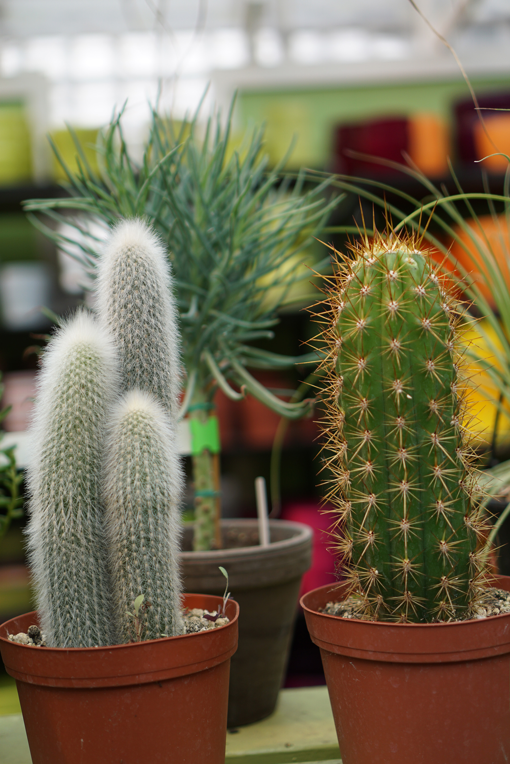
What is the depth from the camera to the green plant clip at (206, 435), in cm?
102.1
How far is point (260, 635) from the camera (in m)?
0.957
